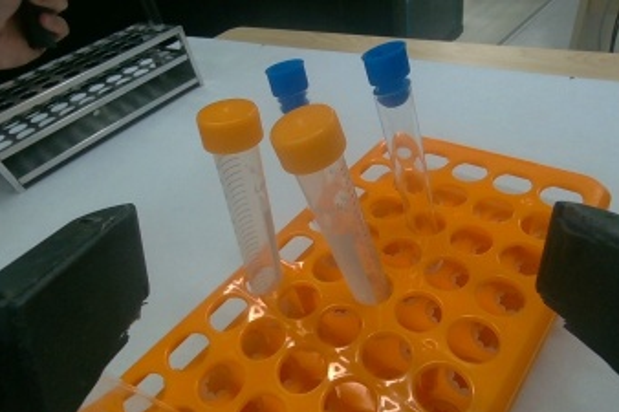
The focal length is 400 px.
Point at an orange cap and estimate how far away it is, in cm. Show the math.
Location: (306, 134)
Endpoints: (276, 153), (340, 125)
Apparent span = √((340 - 276)² + (153 - 125)²) = 70 px
Real span ≈ 2.0 cm
Distance from the camera = focal length · real span / apparent span = 400 · 2.0 / 70 = 11.4 cm
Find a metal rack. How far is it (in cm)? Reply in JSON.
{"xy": [37, 119], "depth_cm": 40.2}
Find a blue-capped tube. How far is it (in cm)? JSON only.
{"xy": [387, 65], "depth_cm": 13.9}
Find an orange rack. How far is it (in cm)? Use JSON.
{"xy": [319, 367], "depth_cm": 14.9}
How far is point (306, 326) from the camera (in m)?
0.161
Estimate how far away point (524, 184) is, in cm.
22.0
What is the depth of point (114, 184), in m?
0.373
